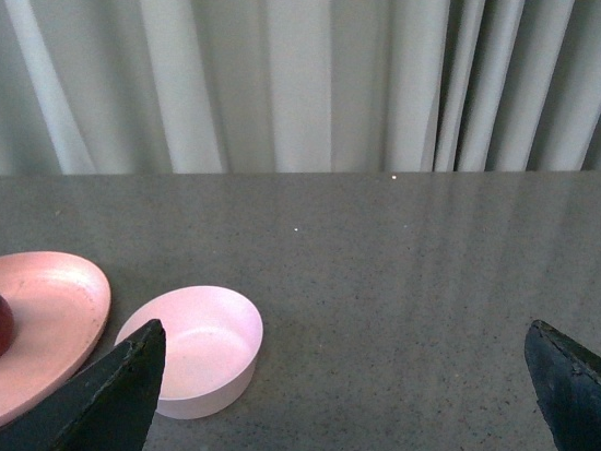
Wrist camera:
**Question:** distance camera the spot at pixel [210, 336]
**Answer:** Maybe 42.3 centimetres.

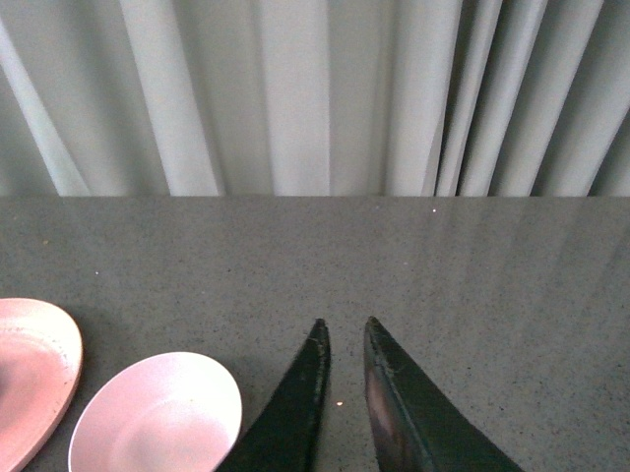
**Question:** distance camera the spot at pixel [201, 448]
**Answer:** Maybe 31.3 centimetres.

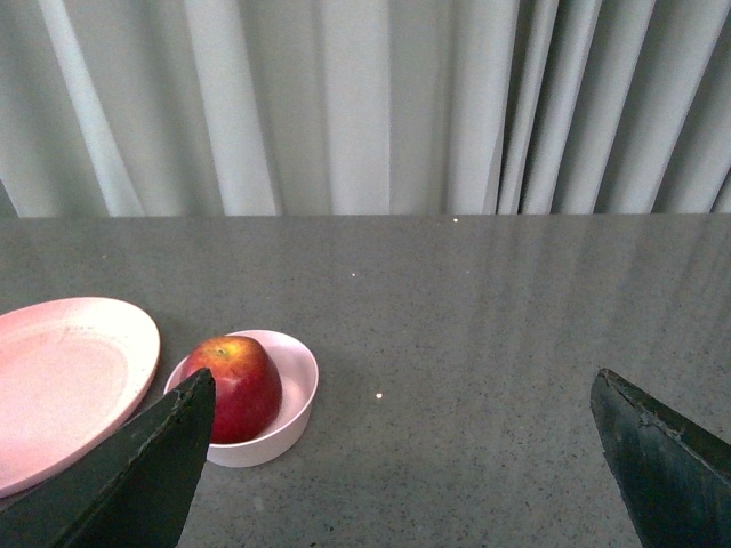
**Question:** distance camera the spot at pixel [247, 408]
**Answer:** Maybe 33.6 centimetres.

